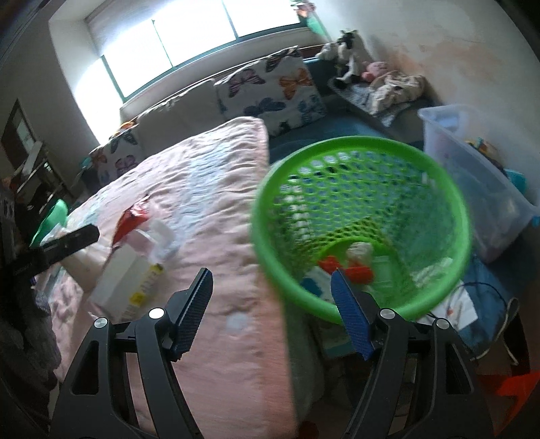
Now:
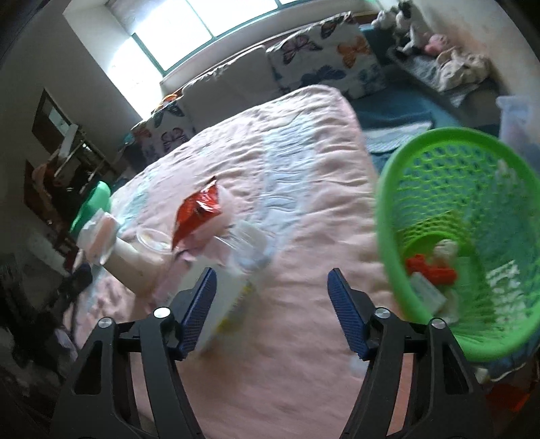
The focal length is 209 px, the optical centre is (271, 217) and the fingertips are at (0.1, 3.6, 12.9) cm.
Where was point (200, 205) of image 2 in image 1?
[132, 212]
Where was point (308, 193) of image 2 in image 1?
[211, 201]
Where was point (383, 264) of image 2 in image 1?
[252, 244]
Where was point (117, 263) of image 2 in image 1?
[71, 262]
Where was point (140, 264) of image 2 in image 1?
[87, 261]
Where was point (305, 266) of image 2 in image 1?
[199, 252]
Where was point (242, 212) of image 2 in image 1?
[164, 219]
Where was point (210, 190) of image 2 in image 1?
[142, 202]
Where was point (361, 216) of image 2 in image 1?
[243, 212]
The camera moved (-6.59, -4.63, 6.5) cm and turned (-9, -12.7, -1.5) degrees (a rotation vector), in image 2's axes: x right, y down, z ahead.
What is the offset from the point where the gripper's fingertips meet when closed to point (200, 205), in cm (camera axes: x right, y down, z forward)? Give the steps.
In image 1: (132, 212)
Lens distortion: significant, but it mostly cancels in the depth
Corrected for the turn = (132, 212) rotated by (9, 12.7, 1.5) degrees = (190, 178)
Parallax in y = 178 - 205 = -27 px
Pixels from centre = 178 - 217 = -39 px
Depth = (focal length · move down - pixels from centre · move ahead) / parallax = (209 · (-4.63) - (-39) · 6.5) / (-27) = (-967.67 - (-253.5)) / (-27) = -714.17 / (-27) = 26.5 cm
Right of the camera ≈ -9.4 cm
Down from the camera ≈ -1.6 cm
From the fingertips = (right, down, depth) - fingertips = (-9.4, -1.6, 26.5) - (0.1, 3.6, 12.9) = (-9.5, -5.2, 13.6) cm
Between the fingers? no
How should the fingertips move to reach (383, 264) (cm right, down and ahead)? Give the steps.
In image 1: (252, 244)
Lens distortion: too large to triangulate
Estimated depth ≈ 15.6 cm
Right of the camera ≈ 9.5 cm
Down from the camera ≈ 3.9 cm
From the fingertips = (right, down, depth) - fingertips = (9.5, 3.9, 15.6) - (0.1, 3.6, 12.9) = (9.4, 0.3, 2.7) cm
Between the fingers? no
